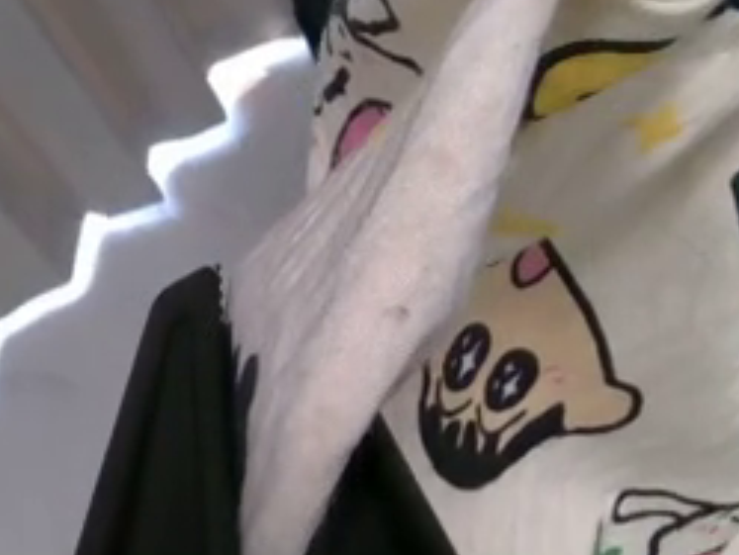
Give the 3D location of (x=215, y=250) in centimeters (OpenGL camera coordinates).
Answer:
(-23.4, 4.0, -145.9)

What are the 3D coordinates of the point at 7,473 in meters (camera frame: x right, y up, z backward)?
(-0.518, -0.284, -1.314)

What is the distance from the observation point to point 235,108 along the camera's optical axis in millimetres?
1628

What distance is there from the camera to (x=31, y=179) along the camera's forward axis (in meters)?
1.426

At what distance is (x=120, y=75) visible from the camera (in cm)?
147.2

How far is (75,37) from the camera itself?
1376 mm

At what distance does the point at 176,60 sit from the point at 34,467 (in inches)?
27.19

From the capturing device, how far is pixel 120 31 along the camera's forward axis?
1436mm

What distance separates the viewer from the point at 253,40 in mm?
1688

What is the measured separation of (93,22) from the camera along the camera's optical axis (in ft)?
4.553

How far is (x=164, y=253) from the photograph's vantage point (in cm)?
148.5

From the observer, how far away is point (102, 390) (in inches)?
53.45

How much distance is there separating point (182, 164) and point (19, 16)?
387 mm

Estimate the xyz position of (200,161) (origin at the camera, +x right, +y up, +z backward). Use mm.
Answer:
(-277, 190, -1580)
